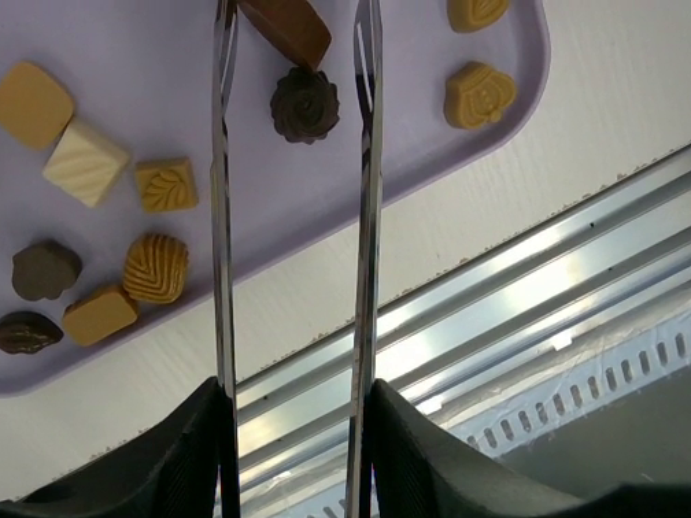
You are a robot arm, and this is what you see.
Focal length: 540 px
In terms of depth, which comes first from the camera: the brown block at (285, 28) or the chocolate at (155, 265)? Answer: the brown block
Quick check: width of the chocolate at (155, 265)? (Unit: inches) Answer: ~1.0 in
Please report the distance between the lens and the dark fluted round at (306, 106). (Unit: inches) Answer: ~8.3 in
